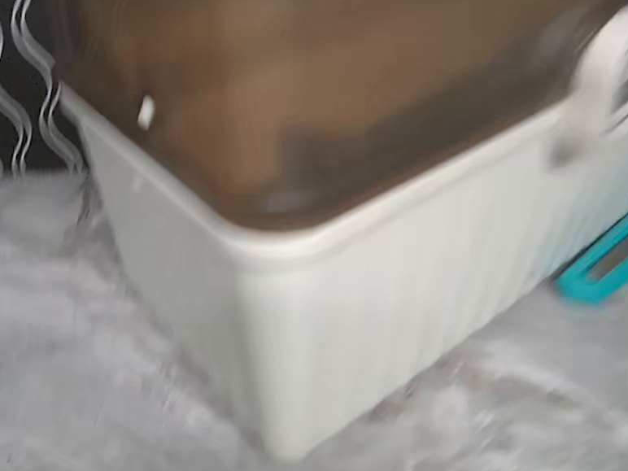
Q: What's the straight distance from the white case at x=341, y=242 over to the point at x=361, y=462 in centimetres? No need to be exact.
A: Approx. 12 centimetres.
Q: What distance is the white case at x=341, y=242 from the camera at in centimetres? No need to be exact.
A: Approx. 17 centimetres.
Q: Which is further off, the point at x=361, y=462 or the point at x=610, y=176?
A: The point at x=610, y=176.
